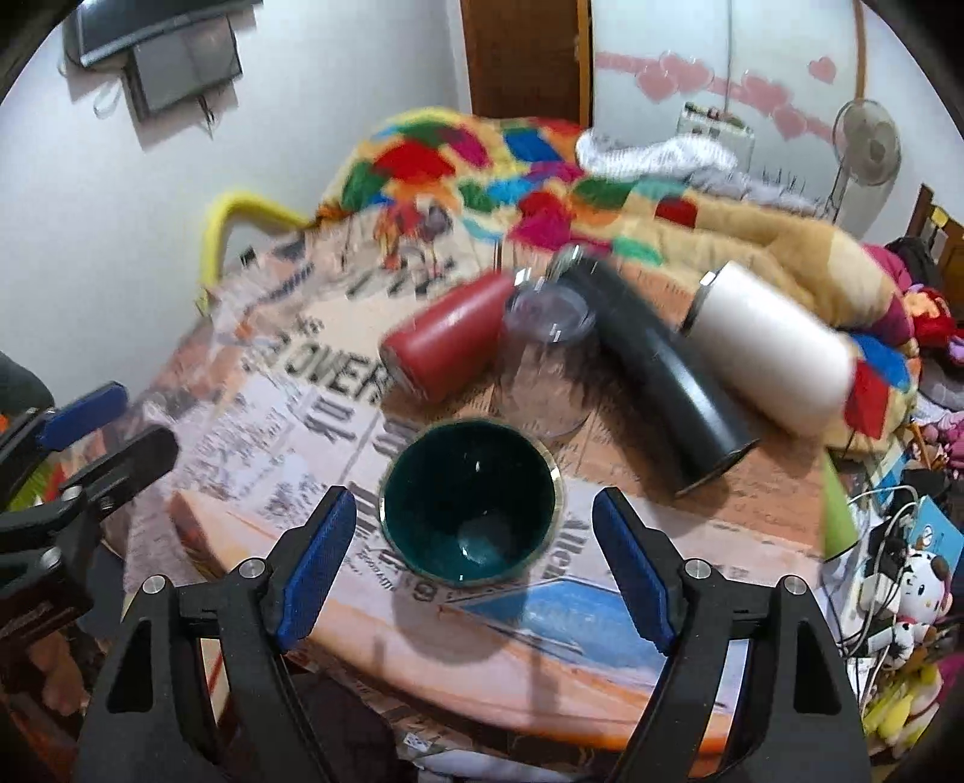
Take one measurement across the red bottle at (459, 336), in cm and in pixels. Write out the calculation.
Actual size: about 6.0 cm
Opposite edges: (435, 302), (483, 371)
Size in pixels = sqrt((483 - 435)^2 + (371 - 302)^2) = 84 px
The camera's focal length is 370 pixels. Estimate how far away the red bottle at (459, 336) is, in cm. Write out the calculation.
Depth = focal length * actual size / size in pixels = 370 * 6.0 / 84 = 26.4 cm
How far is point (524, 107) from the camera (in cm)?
202.3
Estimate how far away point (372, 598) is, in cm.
20.2
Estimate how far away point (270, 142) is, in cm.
105.3
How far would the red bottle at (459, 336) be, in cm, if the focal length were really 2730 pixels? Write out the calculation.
Depth = focal length * actual size / size in pixels = 2730 * 6.0 / 84 = 195.0 cm
